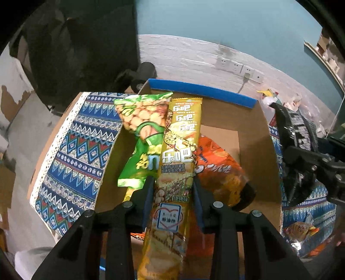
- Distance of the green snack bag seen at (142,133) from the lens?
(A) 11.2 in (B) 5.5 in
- B
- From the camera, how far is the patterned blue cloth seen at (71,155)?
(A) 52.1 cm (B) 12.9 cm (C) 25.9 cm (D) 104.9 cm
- C
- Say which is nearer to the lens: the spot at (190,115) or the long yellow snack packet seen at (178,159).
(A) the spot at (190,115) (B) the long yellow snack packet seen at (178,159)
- B
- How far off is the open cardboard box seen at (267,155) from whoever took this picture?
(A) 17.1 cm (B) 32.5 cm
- A
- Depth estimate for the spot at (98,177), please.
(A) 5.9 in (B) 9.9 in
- B
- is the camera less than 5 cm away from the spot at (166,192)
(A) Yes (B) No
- B
